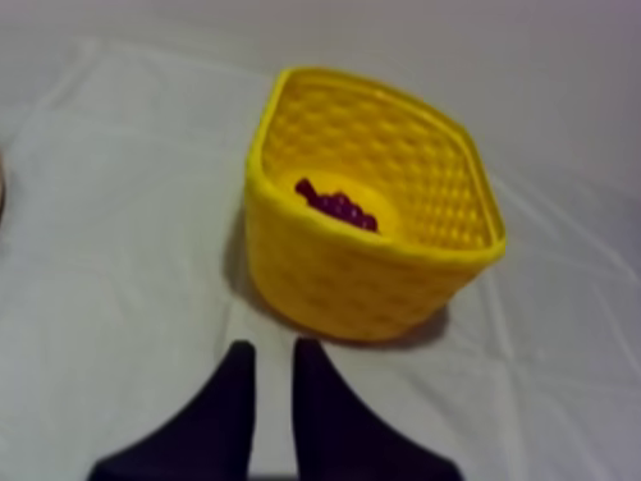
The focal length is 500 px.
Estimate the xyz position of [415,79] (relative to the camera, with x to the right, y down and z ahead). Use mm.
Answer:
(126, -210, 623)

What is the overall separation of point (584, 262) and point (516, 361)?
8.94 inches

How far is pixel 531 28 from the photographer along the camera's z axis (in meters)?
0.57

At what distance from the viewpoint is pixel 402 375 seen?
346 millimetres

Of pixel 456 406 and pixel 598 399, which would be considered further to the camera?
pixel 598 399

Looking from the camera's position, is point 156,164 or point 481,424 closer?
point 481,424

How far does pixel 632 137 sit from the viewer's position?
25.93 inches

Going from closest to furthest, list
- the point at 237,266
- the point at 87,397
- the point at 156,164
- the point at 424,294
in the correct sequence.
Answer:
the point at 87,397, the point at 424,294, the point at 237,266, the point at 156,164

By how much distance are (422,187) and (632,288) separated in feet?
1.11

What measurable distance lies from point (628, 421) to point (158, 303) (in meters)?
0.42

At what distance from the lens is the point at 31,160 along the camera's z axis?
1.247ft

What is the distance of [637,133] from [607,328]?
1.227 ft

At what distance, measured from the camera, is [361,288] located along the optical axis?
1.001 feet

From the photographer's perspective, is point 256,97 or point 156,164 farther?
point 256,97

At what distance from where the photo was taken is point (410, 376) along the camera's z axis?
34.7cm

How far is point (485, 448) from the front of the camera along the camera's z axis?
12.50 inches

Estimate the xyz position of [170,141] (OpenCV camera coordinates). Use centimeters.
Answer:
(-14.3, -9.6, 45.7)

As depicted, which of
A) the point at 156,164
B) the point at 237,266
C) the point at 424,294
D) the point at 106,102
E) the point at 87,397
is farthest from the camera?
the point at 106,102

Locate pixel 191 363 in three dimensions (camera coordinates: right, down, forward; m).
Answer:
(-0.081, 0.078, 0.300)

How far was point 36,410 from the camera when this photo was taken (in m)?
0.24

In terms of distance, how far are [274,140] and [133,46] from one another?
308 mm

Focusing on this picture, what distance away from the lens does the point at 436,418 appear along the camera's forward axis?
1.068 ft

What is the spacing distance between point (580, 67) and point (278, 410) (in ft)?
1.99
